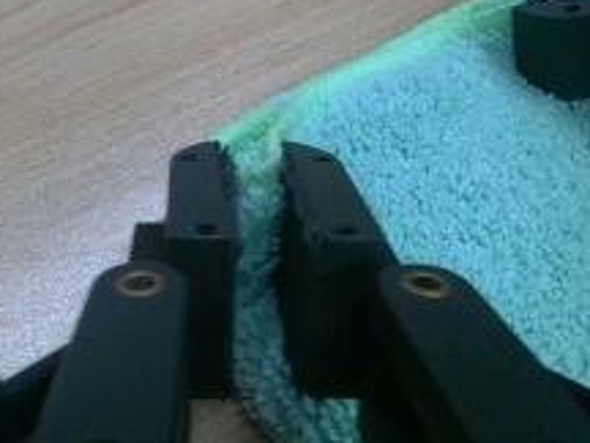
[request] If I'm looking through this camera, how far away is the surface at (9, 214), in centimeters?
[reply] 10.0 centimeters.
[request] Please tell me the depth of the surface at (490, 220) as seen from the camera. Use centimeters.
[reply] 11.6 centimeters, roughly.
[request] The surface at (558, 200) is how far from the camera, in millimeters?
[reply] Its depth is about 125 millimeters.
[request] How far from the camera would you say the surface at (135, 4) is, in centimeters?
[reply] It's about 12.7 centimeters away.
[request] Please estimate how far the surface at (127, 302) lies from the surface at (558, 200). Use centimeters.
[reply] Just about 9.2 centimeters.
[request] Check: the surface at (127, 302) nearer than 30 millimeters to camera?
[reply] nope
